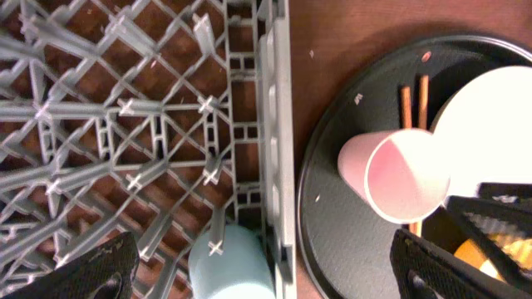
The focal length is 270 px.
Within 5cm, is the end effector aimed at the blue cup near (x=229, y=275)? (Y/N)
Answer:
N
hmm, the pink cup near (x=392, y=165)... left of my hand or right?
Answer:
right
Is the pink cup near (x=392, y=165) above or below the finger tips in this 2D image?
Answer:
above
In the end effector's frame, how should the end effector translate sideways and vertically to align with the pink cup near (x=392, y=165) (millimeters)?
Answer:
right: 121mm and down: 54mm
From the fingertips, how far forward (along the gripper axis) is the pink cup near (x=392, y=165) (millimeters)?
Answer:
154mm
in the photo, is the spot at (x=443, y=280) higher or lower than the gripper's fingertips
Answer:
lower
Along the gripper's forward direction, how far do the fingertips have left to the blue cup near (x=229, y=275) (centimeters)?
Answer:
6.9cm
